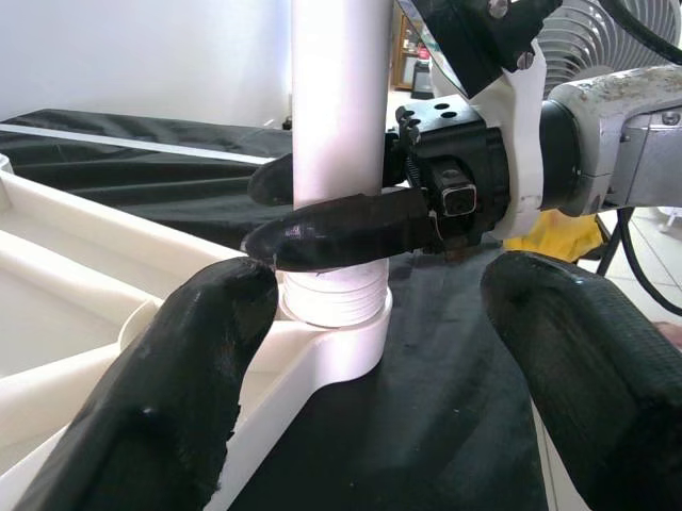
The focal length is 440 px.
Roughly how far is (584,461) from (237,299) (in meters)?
0.065

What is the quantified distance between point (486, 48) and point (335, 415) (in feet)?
0.508

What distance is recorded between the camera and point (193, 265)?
237 millimetres

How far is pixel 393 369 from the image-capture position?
8.42 inches

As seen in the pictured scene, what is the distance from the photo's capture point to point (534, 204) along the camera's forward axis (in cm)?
15.9

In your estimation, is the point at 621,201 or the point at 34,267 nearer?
the point at 621,201

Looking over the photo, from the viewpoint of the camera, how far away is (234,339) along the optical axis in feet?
0.255

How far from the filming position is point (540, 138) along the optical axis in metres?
0.160

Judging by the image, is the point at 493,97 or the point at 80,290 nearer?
the point at 493,97

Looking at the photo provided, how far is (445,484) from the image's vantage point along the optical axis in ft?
0.535

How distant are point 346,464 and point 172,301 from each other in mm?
125

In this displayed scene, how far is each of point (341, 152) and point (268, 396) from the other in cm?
9.6

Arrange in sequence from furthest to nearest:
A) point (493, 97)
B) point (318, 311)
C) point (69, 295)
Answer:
point (69, 295) > point (318, 311) > point (493, 97)

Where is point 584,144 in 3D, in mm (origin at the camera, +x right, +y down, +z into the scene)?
(91, -44, 163)

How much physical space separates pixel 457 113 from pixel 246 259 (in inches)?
4.11

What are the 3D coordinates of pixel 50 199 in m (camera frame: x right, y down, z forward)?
(-0.192, -0.038, 0.273)

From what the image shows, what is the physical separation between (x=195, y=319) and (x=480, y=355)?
185 mm

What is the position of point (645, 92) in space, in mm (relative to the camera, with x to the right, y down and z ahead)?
(111, -62, 158)

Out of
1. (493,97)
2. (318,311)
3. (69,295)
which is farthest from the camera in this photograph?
(69,295)

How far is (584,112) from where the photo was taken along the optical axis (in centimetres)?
16.0

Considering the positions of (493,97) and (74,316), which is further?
(74,316)

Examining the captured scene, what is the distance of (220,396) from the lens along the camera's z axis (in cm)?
6.8

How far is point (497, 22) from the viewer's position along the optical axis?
0.119 m
